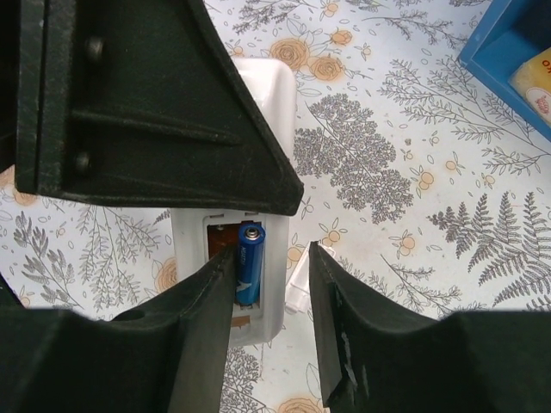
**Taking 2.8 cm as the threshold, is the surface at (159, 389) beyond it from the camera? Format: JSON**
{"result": true}

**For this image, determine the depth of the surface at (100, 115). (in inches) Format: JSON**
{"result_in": 3.3}

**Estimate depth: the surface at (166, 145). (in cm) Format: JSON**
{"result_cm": 10.1}

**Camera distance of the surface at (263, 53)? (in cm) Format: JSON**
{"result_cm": 33.7}

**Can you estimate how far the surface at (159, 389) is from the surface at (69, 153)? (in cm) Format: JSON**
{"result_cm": 6.1}

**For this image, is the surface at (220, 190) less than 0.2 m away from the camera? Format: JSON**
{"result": true}

